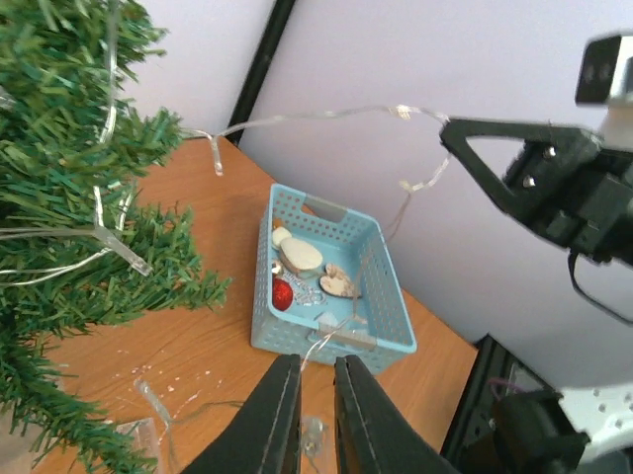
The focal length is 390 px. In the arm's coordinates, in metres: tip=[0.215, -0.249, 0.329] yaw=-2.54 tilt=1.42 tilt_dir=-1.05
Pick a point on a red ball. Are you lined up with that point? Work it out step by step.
Red ball: at (282, 294)
Going straight down, the gripper lands: below the image
Gap right in the image ≈ 0.077 m
Gap up in the image ≈ 0.332 m
Image right, in the arm's axes = (cos(yaw), sin(yaw)) = (cos(-2.54), sin(-2.54)) = (-0.824, -0.566)
Image up, in the arm's axes = (-sin(yaw), cos(yaw)) = (0.566, -0.824)
Move = gap right × image right + gap up × image up = 0.077 × (-0.824, -0.566) + 0.332 × (0.566, -0.824) = (0.124, -0.317) m
Goal = tip + move = (0.215, -0.249) + (0.124, -0.317) = (0.339, -0.566) m
Length of the move = √(0.124² + (-0.317)²) = 0.340 m
Lined up (within 0.02 m)? 0.340 ≥ 0.02, so no
